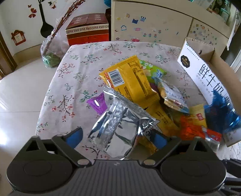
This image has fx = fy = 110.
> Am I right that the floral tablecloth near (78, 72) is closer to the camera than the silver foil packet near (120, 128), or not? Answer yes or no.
No.
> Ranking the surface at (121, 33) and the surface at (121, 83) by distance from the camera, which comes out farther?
The surface at (121, 33).
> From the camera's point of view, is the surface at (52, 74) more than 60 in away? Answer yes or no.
No.
